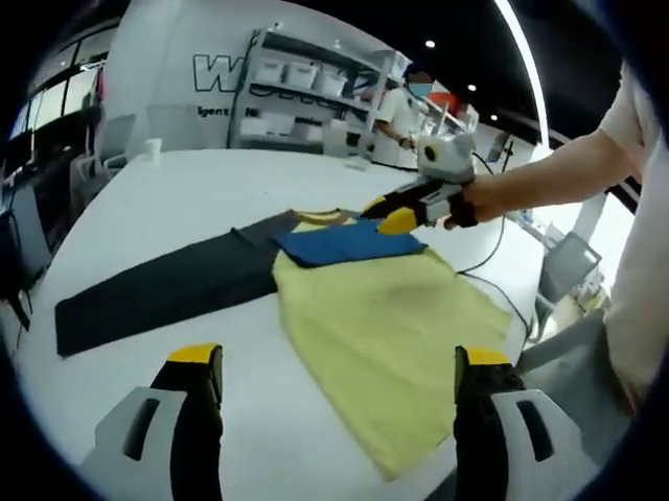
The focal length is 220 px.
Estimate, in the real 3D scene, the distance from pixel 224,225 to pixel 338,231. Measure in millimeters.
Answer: ~208 millimeters
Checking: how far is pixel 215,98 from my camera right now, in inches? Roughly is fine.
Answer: Pixel 215,98 sits about 68 inches away.
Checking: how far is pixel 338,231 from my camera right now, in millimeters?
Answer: Depth: 418 millimeters.
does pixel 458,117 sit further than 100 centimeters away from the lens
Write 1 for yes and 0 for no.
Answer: 1
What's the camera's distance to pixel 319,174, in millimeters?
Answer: 770 millimeters or so.
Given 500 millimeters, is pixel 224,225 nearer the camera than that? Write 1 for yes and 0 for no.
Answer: 1
